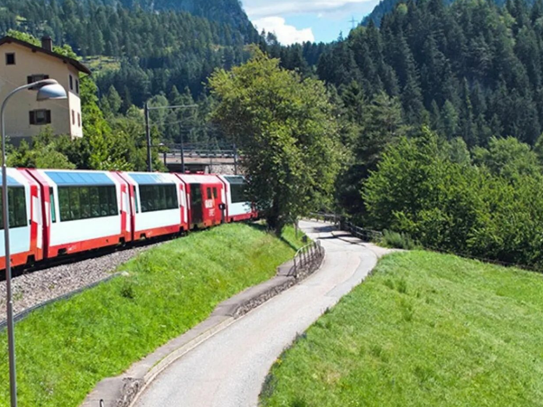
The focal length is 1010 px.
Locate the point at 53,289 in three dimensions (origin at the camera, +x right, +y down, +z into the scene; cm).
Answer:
(-633, 249, 2893)

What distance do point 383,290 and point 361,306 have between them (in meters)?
5.90

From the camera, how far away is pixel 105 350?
27.2 meters

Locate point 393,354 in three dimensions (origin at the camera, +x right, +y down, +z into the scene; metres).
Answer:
(4.16, 5.19, 35.23)

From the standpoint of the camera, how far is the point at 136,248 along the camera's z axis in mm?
41580

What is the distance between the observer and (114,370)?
86.7ft

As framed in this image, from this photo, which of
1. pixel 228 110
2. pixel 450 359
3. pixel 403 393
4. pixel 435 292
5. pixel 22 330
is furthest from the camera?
pixel 228 110

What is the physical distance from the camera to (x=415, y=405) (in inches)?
1198

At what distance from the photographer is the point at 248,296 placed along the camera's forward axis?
4051cm

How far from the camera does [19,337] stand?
2333 cm

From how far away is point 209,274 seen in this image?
135 ft

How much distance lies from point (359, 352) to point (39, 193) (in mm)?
11692

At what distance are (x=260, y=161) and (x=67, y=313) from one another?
117 ft

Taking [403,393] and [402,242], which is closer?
[403,393]

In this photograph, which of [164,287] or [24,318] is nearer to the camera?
[24,318]

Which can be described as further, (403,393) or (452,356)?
(452,356)

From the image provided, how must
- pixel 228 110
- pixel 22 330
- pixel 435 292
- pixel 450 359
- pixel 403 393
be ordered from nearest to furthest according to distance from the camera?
pixel 22 330 < pixel 403 393 < pixel 450 359 < pixel 435 292 < pixel 228 110

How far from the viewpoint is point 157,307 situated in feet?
108

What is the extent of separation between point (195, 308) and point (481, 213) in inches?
1733

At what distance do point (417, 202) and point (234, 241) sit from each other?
30.7 metres

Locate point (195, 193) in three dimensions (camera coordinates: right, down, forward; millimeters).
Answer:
(-4040, -548, 53599)

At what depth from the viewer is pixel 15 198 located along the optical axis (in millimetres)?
29437

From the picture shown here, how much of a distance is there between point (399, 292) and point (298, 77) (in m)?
25.5
